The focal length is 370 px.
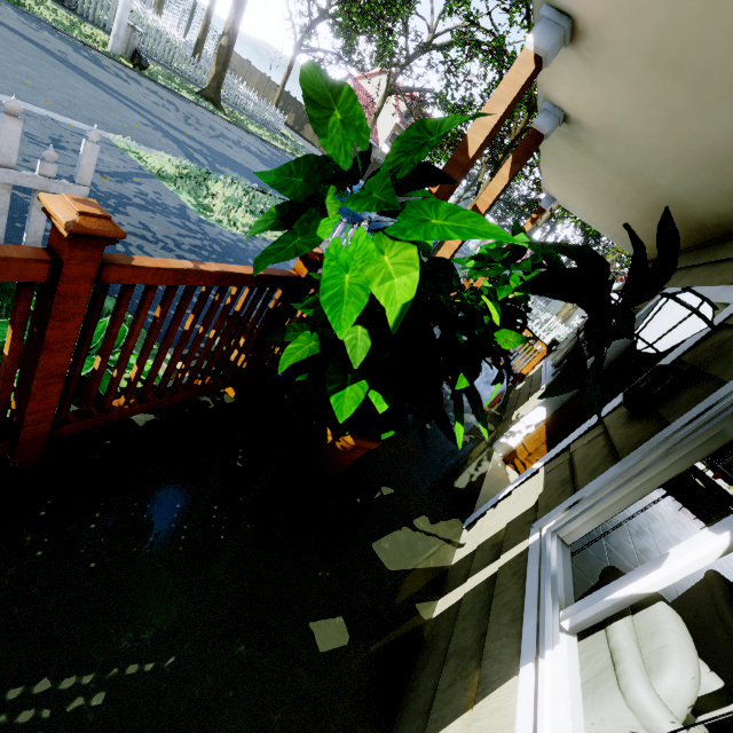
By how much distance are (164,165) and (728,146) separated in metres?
7.17

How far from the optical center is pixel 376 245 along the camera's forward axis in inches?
46.8

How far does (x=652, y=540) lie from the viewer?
494 centimetres

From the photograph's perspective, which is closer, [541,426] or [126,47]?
[541,426]

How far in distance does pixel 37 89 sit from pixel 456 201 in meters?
43.9

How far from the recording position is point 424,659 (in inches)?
67.5

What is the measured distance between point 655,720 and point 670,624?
0.40 metres

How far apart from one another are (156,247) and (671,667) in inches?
202

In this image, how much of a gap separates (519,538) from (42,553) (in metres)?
2.01

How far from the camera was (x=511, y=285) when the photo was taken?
3.73m

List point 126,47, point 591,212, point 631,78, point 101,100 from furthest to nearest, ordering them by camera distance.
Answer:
1. point 126,47
2. point 101,100
3. point 591,212
4. point 631,78

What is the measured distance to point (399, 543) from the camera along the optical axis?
2.25m

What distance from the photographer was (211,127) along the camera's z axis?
1194 cm

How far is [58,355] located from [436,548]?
2.26 meters

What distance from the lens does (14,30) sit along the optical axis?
7555 mm

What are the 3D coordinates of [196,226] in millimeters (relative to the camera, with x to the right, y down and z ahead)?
(-2422, -1998, 5219)

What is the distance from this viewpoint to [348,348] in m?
1.49

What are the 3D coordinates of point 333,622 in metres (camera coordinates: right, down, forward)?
(-0.15, 1.16, 1.66)

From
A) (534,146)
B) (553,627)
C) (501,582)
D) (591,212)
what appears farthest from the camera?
(591,212)

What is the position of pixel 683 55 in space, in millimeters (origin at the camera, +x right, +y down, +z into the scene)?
(1520, -1492, 1759)

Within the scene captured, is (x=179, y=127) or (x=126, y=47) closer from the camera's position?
(x=179, y=127)

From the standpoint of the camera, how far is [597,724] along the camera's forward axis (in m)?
1.46

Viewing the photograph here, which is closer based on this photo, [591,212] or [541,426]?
[541,426]
